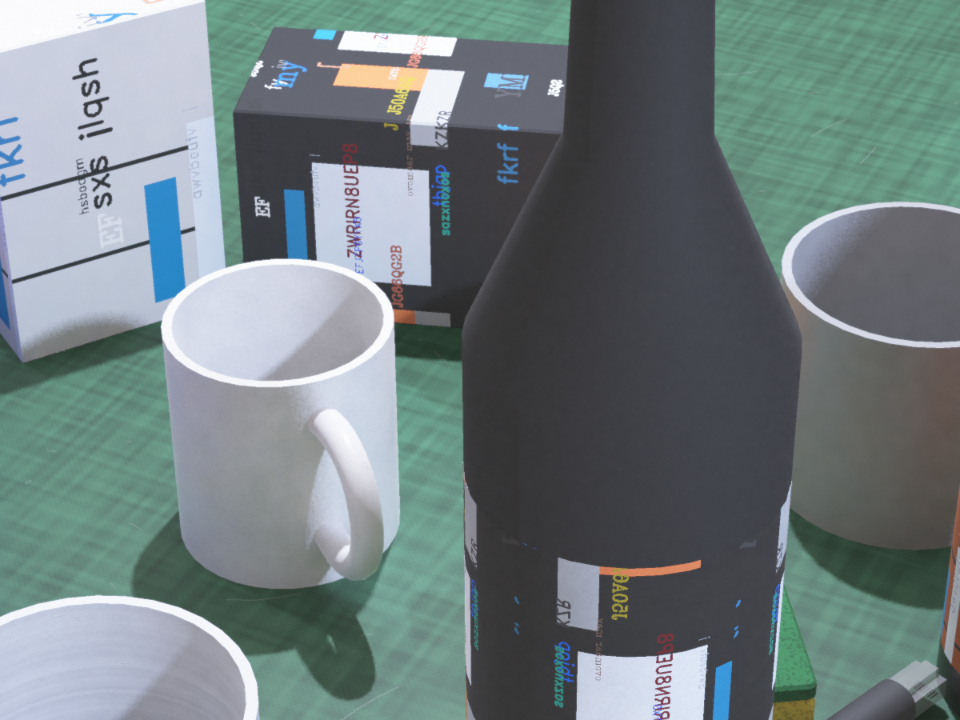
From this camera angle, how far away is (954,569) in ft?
2.295

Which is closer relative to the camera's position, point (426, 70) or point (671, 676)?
point (671, 676)

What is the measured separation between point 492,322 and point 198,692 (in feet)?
0.552

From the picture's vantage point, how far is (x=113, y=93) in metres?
0.831

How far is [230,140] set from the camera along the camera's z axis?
100.1 cm

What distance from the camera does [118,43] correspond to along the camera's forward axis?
82.3 centimetres

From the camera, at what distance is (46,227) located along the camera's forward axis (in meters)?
0.844

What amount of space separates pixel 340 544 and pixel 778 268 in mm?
249

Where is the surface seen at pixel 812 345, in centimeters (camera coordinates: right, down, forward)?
(10.3, -0.5, 75.7)

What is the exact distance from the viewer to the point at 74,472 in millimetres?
815

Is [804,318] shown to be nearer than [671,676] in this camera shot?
No

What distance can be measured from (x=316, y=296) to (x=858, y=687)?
210 millimetres

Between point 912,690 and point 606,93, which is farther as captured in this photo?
point 912,690

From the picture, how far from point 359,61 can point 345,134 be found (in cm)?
4.3

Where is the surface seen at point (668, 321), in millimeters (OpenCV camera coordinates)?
(39, -8, 511)

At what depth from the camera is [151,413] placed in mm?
843

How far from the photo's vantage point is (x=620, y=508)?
20.73 inches
